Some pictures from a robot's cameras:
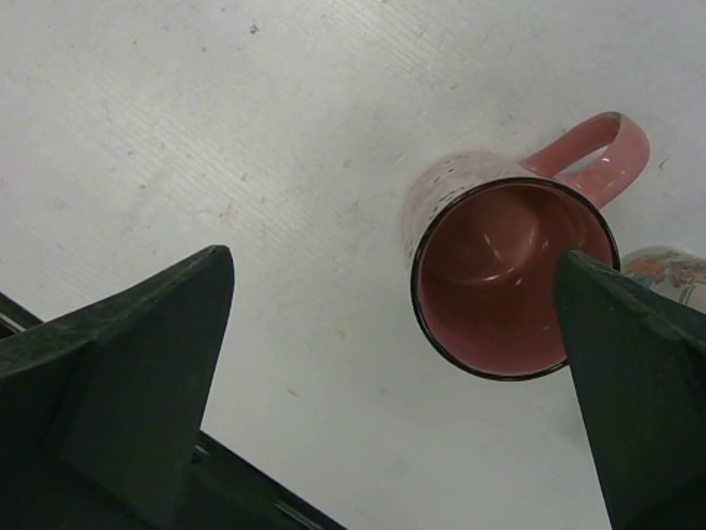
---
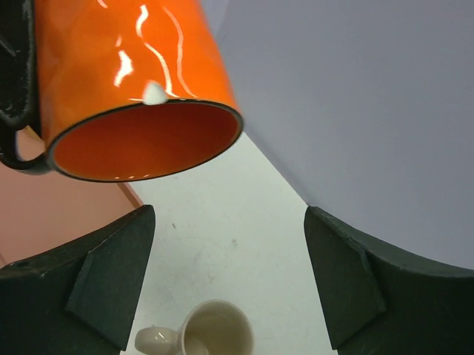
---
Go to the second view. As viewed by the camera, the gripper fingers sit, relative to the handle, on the right.
